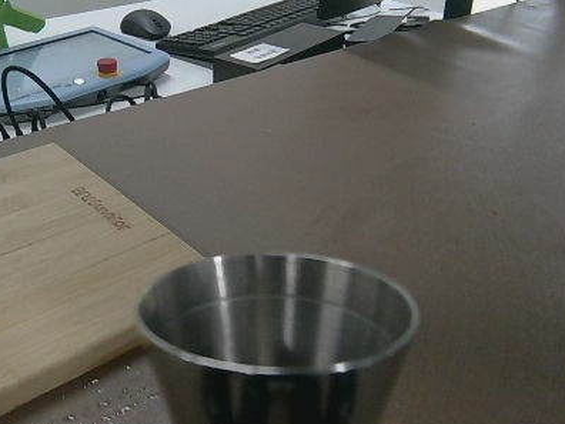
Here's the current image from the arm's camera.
<question>What's the camera's distance to the point at <512, 316>? No need to be exact.</question>
<answer>42 centimeters</answer>
<question>Is the point at <434, 124> in excess of 30 centimeters from the lens?</question>
<answer>Yes</answer>
<question>camera to the point at <39, 217> distance pls
No need to be exact.</question>
<answer>45 centimeters</answer>
<question>What's the depth of the point at <238, 53> in this frame? No need to be exact.</question>
<answer>93 centimeters</answer>
